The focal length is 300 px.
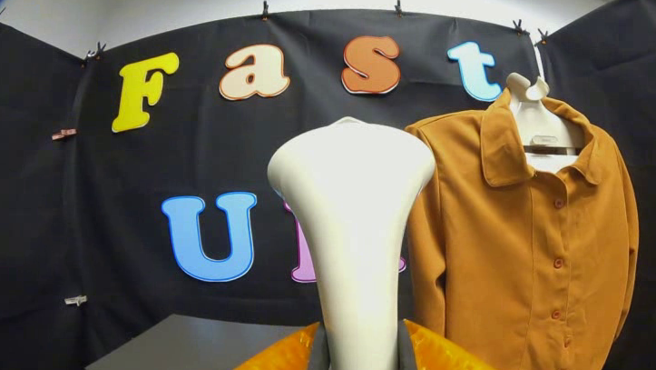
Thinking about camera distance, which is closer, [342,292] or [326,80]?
[342,292]

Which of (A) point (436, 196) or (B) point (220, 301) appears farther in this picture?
(B) point (220, 301)

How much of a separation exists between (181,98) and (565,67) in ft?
5.04

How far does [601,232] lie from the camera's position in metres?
0.32

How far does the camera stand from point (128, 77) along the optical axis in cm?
93.4

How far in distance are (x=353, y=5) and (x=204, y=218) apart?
1100mm

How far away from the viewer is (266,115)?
3.134 ft

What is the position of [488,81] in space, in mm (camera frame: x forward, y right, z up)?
(974, 611, 477)

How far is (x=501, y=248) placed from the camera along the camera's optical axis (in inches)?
13.57

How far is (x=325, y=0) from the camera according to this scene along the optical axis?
3.366 feet

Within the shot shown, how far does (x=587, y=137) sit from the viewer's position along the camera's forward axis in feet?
1.11

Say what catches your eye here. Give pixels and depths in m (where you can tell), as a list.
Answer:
- white hanger (537, 118)
- white steamer (350, 241): 0.123 m

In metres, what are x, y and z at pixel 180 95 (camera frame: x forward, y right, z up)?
(0.947, -0.548, 0.377)

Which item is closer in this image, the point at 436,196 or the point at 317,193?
the point at 317,193

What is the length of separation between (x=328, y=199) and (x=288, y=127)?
866mm

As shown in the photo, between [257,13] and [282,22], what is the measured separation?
6.61 inches

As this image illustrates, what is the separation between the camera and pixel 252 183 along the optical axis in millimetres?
939

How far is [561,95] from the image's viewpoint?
0.91 m
